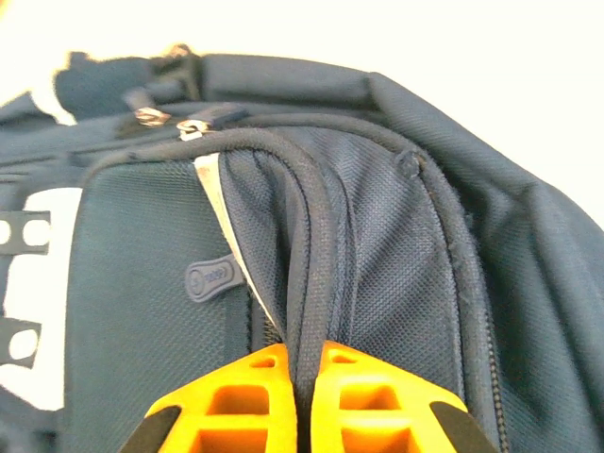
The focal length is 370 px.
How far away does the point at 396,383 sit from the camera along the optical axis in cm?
6.9

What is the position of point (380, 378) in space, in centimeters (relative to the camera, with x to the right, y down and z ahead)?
(1.6, 2.9, 7.1)

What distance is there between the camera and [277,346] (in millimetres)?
87

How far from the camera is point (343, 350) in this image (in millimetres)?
83

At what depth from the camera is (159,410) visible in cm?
6.2

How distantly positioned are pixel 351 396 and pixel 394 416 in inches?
0.57

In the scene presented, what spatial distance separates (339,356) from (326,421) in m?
0.02

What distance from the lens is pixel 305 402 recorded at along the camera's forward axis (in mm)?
71

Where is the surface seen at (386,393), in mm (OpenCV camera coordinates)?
(16, 31, 69)

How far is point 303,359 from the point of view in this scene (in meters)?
0.07

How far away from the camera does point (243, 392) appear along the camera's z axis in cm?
7.2

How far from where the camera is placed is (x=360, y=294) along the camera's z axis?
0.343 ft

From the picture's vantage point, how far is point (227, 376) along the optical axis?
74mm

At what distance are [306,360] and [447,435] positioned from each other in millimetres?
29

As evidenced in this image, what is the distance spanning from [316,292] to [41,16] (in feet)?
1.32

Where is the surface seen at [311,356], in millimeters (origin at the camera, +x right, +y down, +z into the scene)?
(3, 26, 75)
